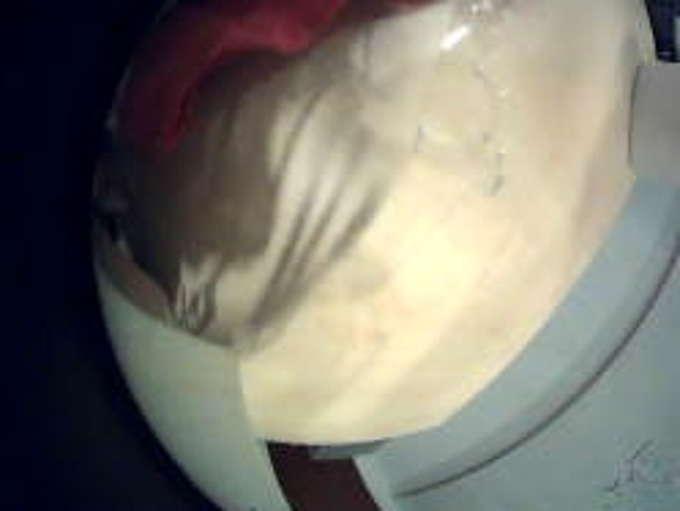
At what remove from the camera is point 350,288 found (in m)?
0.10

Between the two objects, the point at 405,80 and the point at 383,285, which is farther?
the point at 383,285

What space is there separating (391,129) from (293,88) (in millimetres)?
38

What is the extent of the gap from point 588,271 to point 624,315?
0.20 meters

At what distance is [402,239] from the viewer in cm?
9.2

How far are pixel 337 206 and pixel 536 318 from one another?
26.4 cm

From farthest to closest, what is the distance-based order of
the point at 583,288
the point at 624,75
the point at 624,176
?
the point at 583,288 → the point at 624,176 → the point at 624,75

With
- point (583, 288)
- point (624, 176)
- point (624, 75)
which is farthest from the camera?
point (583, 288)

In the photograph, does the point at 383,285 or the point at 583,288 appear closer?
the point at 383,285

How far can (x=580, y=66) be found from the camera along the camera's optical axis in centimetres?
2.8

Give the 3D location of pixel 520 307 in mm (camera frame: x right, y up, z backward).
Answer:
(162, -60, -143)

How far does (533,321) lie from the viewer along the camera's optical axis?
170 mm

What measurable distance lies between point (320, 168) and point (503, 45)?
0.315 ft

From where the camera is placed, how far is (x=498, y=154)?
0.225ft

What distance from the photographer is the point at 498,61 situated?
4.5 centimetres

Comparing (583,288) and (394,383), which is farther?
(583,288)

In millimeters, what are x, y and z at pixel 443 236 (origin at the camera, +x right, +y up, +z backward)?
(49, 9, -92)

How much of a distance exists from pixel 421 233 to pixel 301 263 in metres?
0.06

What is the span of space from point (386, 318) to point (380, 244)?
4.9cm

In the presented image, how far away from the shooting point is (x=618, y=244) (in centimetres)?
21.6

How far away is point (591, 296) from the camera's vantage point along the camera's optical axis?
295 mm

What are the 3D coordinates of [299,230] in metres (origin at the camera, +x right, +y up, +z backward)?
(-0.016, 0.009, -0.087)

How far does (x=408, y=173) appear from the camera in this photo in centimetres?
7.6
